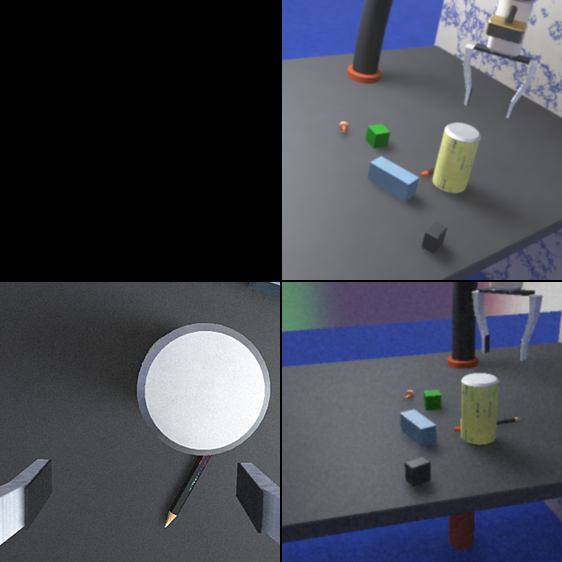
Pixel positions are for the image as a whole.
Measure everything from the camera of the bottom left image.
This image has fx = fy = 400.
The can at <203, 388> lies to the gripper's right.
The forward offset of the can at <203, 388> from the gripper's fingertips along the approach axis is 4.0 centimetres.
